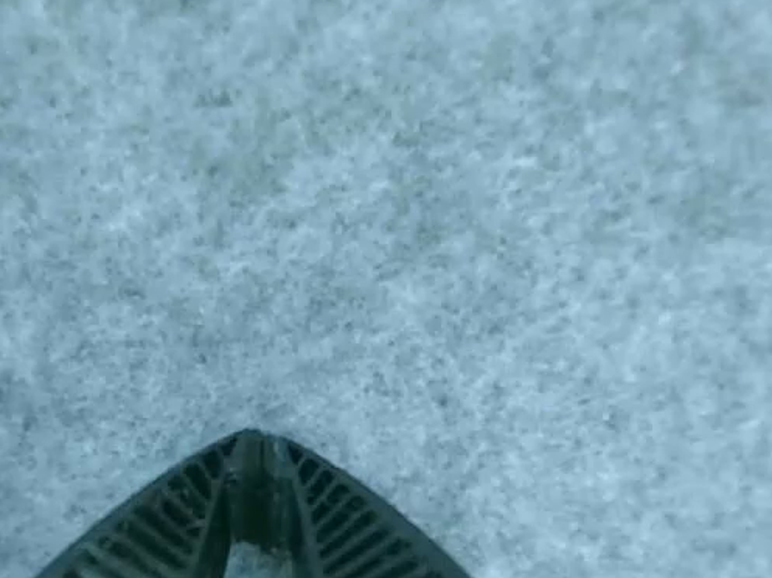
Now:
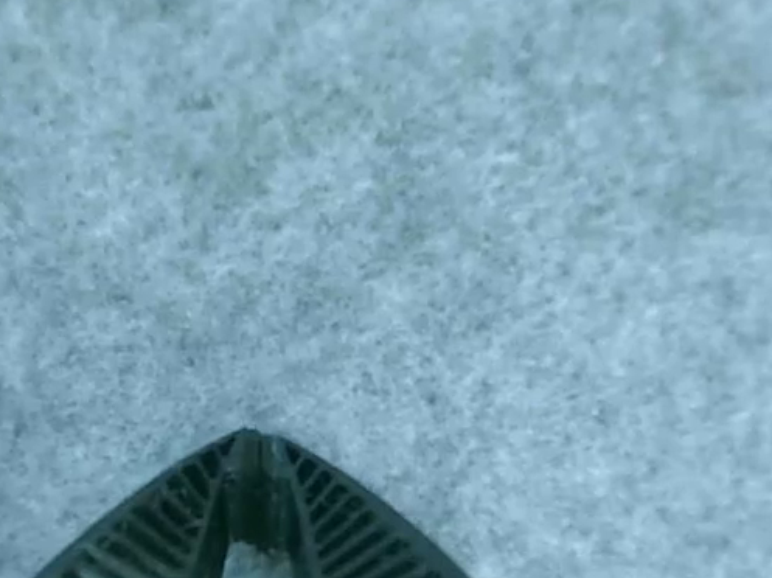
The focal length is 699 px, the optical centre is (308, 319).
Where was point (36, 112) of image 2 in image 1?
[52, 104]
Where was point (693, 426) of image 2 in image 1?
[703, 433]
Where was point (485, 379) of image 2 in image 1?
[497, 382]
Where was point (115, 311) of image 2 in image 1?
[127, 306]
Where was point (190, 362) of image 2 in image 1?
[201, 359]
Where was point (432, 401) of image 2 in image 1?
[443, 403]
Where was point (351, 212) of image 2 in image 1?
[368, 212]
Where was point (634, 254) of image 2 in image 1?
[649, 260]
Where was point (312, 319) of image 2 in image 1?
[326, 318]
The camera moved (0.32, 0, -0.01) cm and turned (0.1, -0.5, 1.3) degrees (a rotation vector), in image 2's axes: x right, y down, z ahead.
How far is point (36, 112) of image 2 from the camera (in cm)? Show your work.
Match in image 1: (52, 104)
Lens distortion: small
Without the rotation = (52, 104) rotated by (-0.1, 0.5, -1.3) degrees = (54, 112)
Shift in x = 54 - 36 = 18 px
Pixels from centre = 54 - 308 = -254 px
Depth = (focal length * move right - pixels from centre * move ahead) / shift = (699 * 0.32 - (-254) * (-0.01)) / 18 = (223.68 - 2.54) / 18 = 221.14 / 18 = 12.3 cm
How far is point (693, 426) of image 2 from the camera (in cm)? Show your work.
Match in image 1: (703, 433)
Lens distortion: small
Without the rotation = (703, 433) rotated by (-0.1, 0.5, -1.3) degrees = (714, 426)
Shift in x = 714 - 693 = 21 px
Pixels from centre = 714 - 308 = 406 px
Depth = (focal length * move right - pixels from centre * move ahead) / shift = (699 * 0.32 - 406 * (-0.01)) / 21 = (223.68 - (-4.06)) / 21 = 227.74 / 21 = 10.8 cm
